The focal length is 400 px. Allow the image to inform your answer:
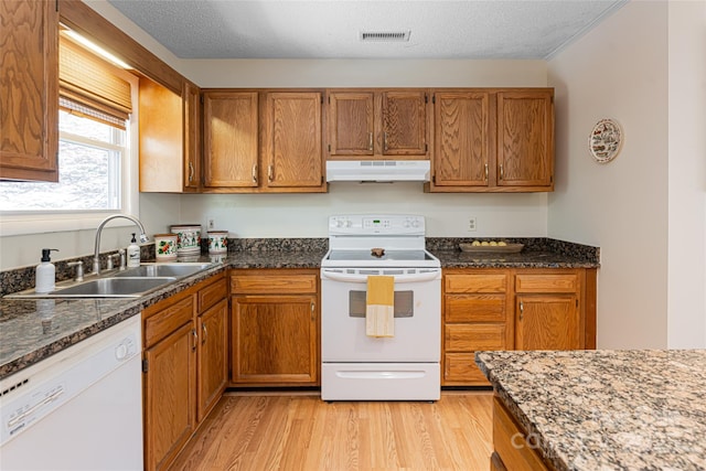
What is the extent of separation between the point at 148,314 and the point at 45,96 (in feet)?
2.87

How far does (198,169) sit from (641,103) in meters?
2.74

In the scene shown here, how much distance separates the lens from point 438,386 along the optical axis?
8.50ft

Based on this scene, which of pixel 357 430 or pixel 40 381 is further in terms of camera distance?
pixel 357 430

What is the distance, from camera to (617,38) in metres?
2.36

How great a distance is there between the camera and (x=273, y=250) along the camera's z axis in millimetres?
3244

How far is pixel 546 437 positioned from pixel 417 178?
2.41 meters

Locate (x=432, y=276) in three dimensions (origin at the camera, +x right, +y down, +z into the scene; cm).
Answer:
(51, 26, 257)

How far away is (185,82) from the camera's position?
2703 millimetres

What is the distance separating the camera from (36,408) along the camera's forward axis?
104 centimetres

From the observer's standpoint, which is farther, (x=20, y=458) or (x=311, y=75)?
(x=311, y=75)

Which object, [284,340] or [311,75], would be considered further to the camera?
[311,75]

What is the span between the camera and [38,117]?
140 cm

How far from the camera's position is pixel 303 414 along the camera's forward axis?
2.46 metres

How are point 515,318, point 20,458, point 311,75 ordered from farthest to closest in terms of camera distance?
1. point 311,75
2. point 515,318
3. point 20,458

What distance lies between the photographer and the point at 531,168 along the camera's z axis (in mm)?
2945

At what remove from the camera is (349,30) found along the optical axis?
8.67 feet

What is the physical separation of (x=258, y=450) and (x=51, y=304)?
121cm

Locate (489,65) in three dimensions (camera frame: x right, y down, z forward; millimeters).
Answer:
(1086, -1354, 3219)

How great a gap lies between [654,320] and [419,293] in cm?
123

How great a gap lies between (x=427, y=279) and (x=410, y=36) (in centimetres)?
165

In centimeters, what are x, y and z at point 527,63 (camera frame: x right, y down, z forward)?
(140, -137, 323)

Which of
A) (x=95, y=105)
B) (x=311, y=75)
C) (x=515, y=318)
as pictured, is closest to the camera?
(x=95, y=105)
